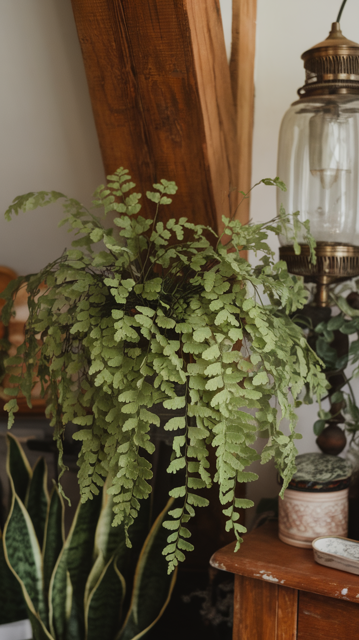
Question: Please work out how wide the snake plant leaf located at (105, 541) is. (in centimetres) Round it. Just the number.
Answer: 5

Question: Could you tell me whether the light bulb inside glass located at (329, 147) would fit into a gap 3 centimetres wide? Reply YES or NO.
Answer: NO.

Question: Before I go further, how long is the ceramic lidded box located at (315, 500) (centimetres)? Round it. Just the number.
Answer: 14

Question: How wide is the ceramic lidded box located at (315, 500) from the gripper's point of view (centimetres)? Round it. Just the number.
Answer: 9

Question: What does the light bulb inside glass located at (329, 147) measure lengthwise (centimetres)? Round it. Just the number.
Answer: 12

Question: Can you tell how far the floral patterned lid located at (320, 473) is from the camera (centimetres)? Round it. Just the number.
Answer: 90

